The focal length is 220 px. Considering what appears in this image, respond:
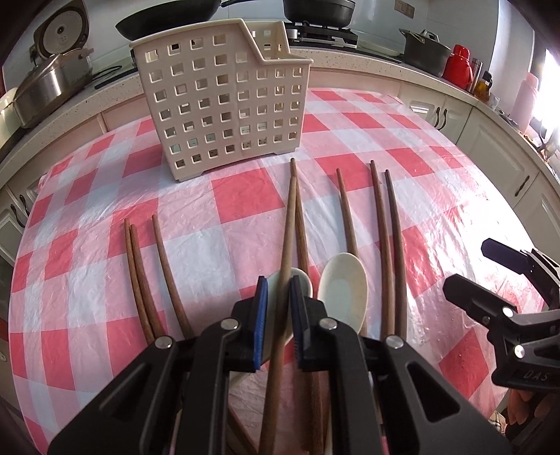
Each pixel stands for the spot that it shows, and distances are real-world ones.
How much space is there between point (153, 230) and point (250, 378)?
0.468ft

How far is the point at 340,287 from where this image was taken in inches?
4.99

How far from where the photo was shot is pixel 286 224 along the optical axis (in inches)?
6.88

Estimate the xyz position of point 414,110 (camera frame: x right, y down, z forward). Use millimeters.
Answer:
(463, -409, 546)

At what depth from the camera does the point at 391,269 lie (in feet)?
0.490

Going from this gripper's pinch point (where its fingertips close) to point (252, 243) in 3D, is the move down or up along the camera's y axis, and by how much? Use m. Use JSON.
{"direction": "up", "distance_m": 0.025}

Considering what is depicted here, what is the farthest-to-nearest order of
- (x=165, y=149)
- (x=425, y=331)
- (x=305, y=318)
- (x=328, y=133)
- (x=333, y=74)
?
1. (x=333, y=74)
2. (x=328, y=133)
3. (x=165, y=149)
4. (x=425, y=331)
5. (x=305, y=318)

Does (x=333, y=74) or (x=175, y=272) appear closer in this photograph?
(x=175, y=272)

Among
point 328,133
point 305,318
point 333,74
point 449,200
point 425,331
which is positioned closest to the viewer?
point 305,318

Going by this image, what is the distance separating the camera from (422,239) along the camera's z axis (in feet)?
0.564

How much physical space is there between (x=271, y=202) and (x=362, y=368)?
156 millimetres

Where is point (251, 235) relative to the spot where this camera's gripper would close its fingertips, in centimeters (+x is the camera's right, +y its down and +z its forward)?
(-2.1, -3.1, 3.8)

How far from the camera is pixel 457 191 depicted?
22.1 centimetres

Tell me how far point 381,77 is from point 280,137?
43.4cm

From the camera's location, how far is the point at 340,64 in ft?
1.136

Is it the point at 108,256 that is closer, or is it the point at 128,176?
the point at 108,256

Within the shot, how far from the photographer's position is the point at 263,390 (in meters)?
0.104

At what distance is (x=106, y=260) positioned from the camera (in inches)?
5.81

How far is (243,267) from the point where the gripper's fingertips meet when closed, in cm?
3.5

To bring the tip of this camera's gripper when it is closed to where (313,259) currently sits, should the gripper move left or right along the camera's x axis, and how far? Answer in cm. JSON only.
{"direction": "right", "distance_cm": 2.6}

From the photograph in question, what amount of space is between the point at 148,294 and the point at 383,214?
207 mm

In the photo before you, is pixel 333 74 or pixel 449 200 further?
pixel 333 74

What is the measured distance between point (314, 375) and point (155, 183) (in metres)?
0.229

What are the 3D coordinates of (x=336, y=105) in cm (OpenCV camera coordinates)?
(10.5, -22.8, 33.9)

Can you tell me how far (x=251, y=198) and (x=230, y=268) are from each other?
7.0 cm

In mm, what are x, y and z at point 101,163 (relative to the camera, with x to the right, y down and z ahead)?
(-270, -101, 234)

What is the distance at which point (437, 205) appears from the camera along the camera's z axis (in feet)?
0.659
